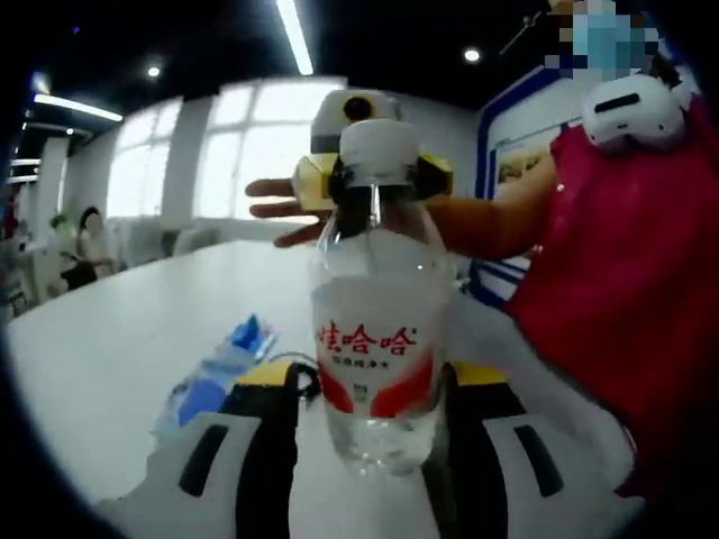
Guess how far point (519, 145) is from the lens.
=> About 1.549 metres.
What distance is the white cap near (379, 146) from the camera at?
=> Approximately 0.076 metres.
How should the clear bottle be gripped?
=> Gently, around its sides
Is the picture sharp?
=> No, it is somewhat blurry, and the windows are overexposed.
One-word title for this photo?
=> Bottle
